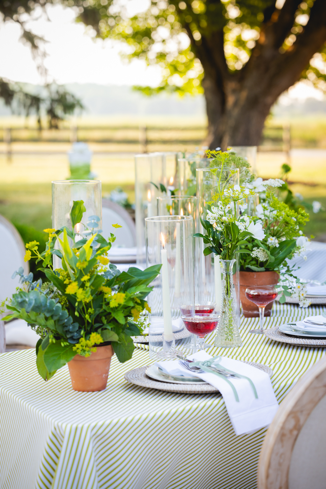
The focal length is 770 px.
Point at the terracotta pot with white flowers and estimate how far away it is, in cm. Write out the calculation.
Pixel: (273, 249)
Edges: (268, 315), (279, 179)
Apparent size = √((279 - 268)² + (315 - 179)²) = 136 px
Physical size ≈ 39.2 cm
Distance from the camera = focal length × physical size / apparent size = 770 × 39.2 / 136 = 221.9 cm
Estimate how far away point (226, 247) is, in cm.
194.2
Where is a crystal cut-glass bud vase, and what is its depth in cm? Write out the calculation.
Pixel: (228, 311)
Edges: (228, 260), (228, 347)
Apparent size = 347 - 260 = 87 px
Physical size ≈ 22.1 cm
Distance from the camera = focal length × physical size / apparent size = 770 × 22.1 / 87 = 195.6 cm
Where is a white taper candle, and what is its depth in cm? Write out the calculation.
Pixel: (166, 297)
Edges: (163, 250), (168, 340)
Apparent size = √((168 - 163)² + (340 - 250)²) = 90 px
Physical size ≈ 21.1 cm
Distance from the camera = focal length × physical size / apparent size = 770 × 21.1 / 90 = 180.5 cm
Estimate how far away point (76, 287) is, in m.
1.597
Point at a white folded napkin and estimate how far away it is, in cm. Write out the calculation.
Pixel: (247, 402)
Edges: (156, 362), (273, 414)
Apparent size = √((273 - 156)² + (414 - 362)²) = 128 px
Physical size ≈ 27.3 cm
Distance from the camera = focal length × physical size / apparent size = 770 × 27.3 / 128 = 164.2 cm
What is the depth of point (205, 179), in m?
2.180
